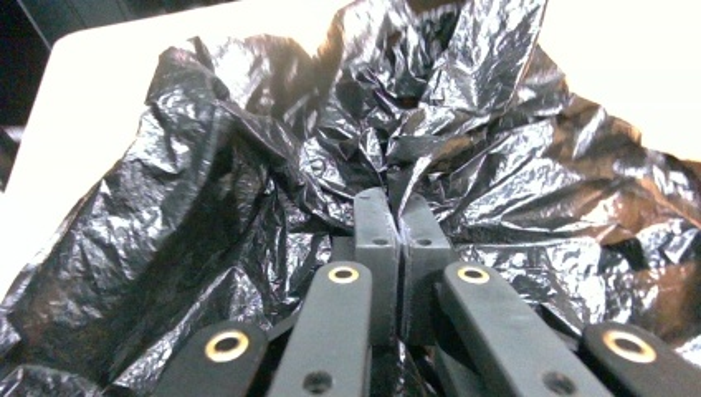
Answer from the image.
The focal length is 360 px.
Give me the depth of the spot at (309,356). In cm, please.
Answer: Approximately 5.3 centimeters.
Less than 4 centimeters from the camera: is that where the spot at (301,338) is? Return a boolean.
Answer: False
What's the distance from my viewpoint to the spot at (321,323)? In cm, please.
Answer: Estimated at 6.0 centimeters.
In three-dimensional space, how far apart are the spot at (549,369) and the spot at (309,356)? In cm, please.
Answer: roughly 3.4 centimeters
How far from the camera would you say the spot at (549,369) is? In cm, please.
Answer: 5.1 centimeters, roughly.
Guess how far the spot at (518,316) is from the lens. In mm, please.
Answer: About 62 millimeters from the camera.
